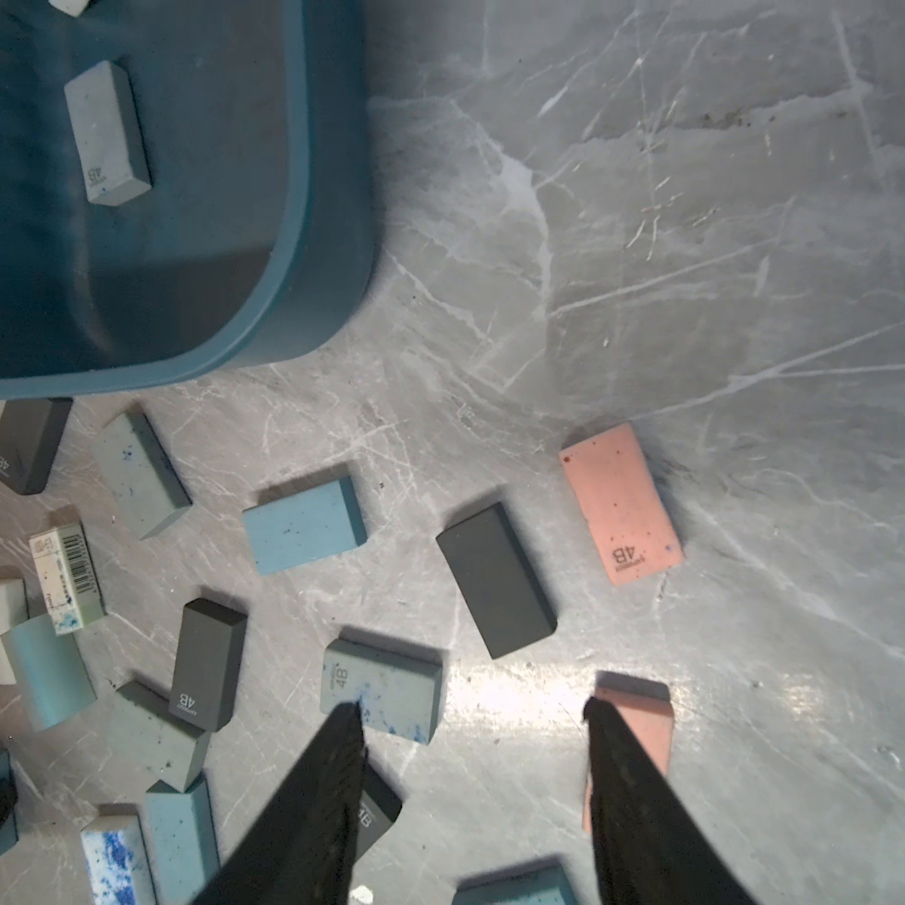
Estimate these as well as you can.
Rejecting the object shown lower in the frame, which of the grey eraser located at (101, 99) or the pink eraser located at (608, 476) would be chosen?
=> the grey eraser
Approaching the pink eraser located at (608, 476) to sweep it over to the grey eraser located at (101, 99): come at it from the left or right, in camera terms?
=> right
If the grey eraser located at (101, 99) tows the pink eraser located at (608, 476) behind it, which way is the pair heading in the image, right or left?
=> left
